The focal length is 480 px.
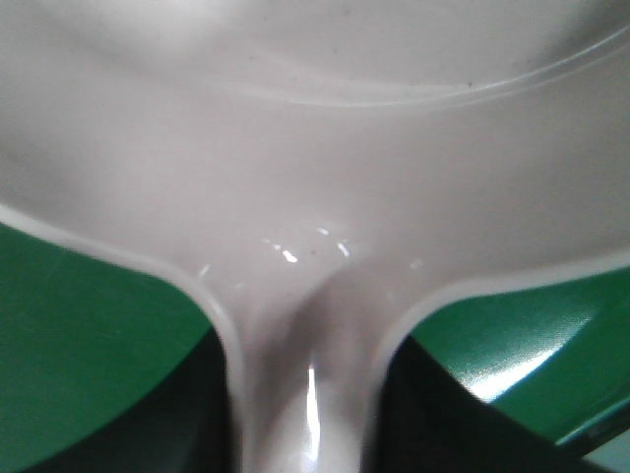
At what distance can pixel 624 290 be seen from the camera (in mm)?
178

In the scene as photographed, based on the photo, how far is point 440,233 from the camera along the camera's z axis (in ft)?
0.390

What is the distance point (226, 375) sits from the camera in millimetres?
88

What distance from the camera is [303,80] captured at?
4.75 inches

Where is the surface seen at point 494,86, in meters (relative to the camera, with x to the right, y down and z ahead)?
(0.047, -0.032, 0.120)

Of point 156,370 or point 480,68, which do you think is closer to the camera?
point 480,68

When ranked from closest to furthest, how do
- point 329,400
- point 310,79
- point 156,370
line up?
point 329,400 < point 310,79 < point 156,370

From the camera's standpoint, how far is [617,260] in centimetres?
15.3

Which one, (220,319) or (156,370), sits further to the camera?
(156,370)

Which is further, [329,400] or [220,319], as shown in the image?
[220,319]

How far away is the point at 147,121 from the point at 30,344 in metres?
0.154

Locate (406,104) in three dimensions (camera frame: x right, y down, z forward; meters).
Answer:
(0.026, -0.028, 0.122)

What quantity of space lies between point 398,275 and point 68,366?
17.8 centimetres

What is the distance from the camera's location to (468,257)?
0.444 ft

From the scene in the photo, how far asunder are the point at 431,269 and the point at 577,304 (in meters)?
0.086

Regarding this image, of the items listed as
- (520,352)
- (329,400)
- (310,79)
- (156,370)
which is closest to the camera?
(329,400)

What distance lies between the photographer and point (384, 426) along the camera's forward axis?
86 mm

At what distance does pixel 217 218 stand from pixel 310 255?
2.4 cm

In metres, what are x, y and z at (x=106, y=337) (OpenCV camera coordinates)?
(-0.085, 0.054, 0.213)

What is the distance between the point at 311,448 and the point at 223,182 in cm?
6.2

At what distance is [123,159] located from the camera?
0.378 ft

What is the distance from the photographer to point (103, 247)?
0.154 m

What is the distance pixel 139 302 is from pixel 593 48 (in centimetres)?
17.5
